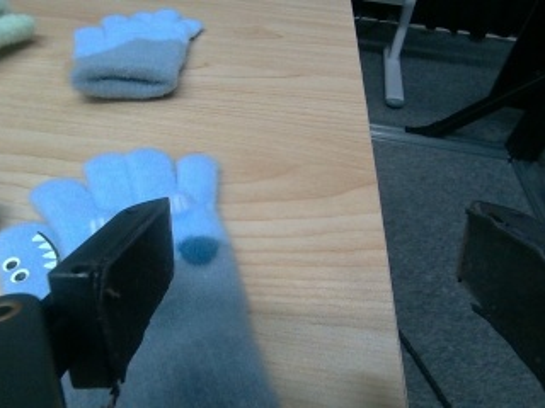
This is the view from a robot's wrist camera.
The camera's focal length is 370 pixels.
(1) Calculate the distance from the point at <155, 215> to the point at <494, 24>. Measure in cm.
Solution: The estimated distance from the point at <494, 24> to the point at <155, 215> is 242 centimetres.
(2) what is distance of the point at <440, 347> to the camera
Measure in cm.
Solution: The distance between the lens and the point at <440, 347> is 78 centimetres.
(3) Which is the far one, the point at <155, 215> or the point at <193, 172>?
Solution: Of the point at <155, 215> and the point at <193, 172>, the one sitting further away is the point at <193, 172>.
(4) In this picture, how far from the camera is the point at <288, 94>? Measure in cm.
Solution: The depth of the point at <288, 94> is 24 centimetres.
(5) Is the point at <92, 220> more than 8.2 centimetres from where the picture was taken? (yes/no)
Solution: Yes.
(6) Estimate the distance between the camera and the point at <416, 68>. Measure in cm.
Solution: The depth of the point at <416, 68> is 169 centimetres.
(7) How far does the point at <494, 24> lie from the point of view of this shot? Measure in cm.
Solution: From where the picture was taken, the point at <494, 24> is about 194 centimetres away.
